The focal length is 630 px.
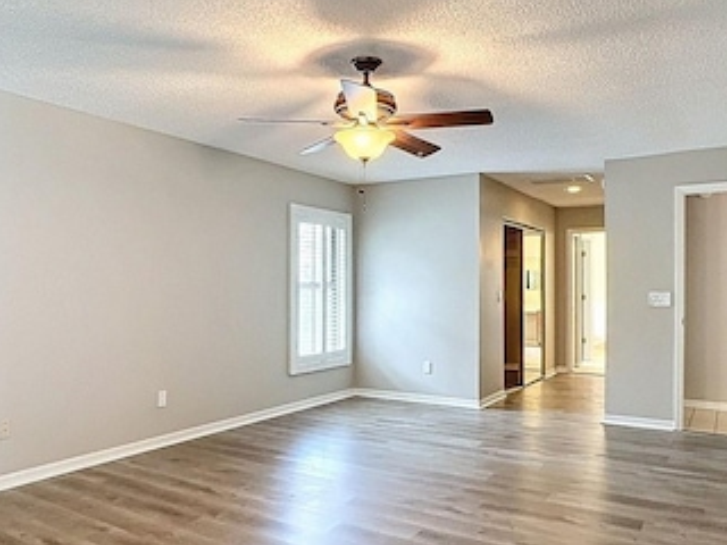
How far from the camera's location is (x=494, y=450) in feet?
15.8

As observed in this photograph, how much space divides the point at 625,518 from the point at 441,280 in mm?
3673

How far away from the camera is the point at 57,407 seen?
4148 mm

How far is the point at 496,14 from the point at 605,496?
2.78m

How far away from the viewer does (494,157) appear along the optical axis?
5.86m

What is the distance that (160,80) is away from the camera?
3694 millimetres

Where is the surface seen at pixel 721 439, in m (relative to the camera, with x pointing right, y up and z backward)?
(2.92, -1.37, -5.18)

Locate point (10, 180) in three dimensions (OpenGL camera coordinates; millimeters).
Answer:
(-2243, 580, -3908)

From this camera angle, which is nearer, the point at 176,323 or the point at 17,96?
the point at 17,96

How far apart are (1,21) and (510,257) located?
6218 millimetres

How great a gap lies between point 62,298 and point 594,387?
6275mm

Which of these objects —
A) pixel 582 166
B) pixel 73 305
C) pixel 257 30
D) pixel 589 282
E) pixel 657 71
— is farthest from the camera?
pixel 589 282

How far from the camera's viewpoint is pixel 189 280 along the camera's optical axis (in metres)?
5.18

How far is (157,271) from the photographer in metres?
4.89

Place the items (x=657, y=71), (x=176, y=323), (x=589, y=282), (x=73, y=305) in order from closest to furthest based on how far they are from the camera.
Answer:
(x=657, y=71) < (x=73, y=305) < (x=176, y=323) < (x=589, y=282)

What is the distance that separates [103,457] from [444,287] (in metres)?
3.79

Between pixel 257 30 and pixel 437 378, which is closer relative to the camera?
pixel 257 30

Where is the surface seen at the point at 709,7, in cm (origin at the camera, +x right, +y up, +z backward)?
(150, 115, -281)

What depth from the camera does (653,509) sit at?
3514 mm

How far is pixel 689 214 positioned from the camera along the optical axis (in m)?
6.50

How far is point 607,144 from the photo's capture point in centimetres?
526

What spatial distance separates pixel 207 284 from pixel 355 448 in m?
1.87

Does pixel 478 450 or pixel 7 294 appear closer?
pixel 7 294
